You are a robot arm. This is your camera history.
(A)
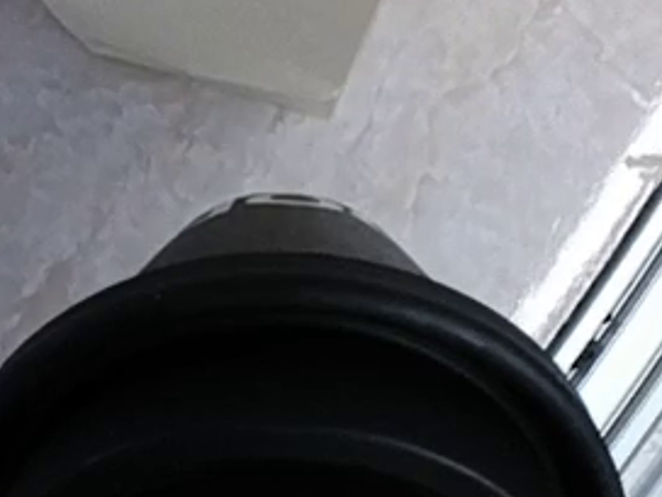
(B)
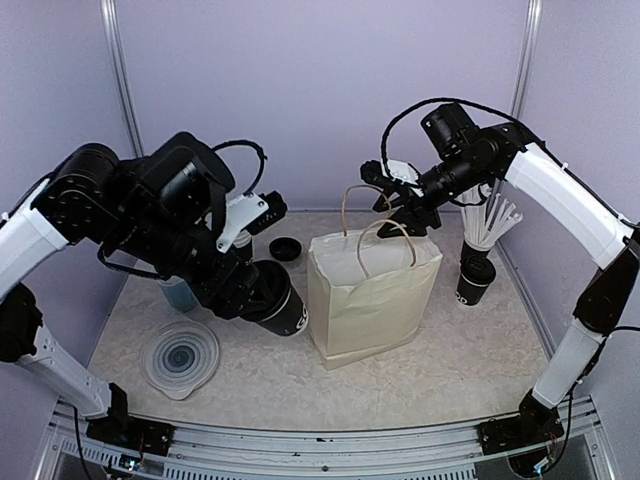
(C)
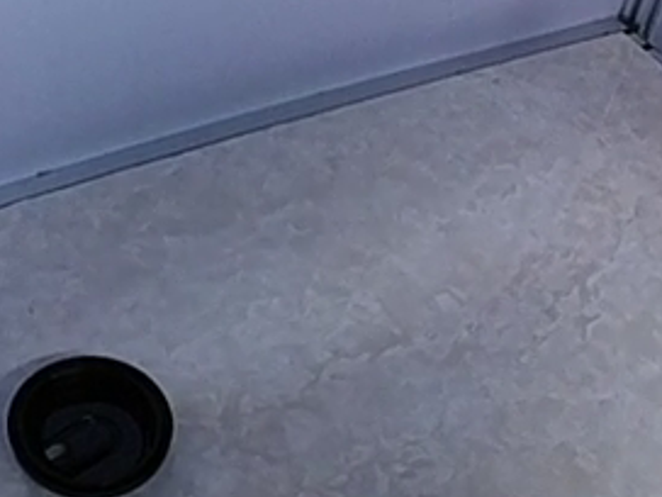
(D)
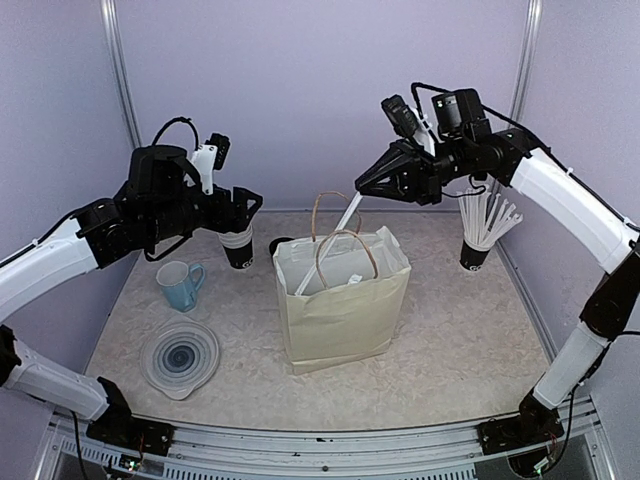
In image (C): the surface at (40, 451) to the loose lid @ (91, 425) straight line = 3.6 centimeters
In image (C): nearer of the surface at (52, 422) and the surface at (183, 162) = the surface at (52, 422)
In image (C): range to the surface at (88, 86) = 58.9 centimeters
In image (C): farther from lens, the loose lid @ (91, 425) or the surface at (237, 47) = the surface at (237, 47)
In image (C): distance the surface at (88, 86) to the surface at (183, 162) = 9.0 centimeters
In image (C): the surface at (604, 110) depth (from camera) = 74.4 centimeters
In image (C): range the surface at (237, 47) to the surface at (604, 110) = 33.6 centimeters
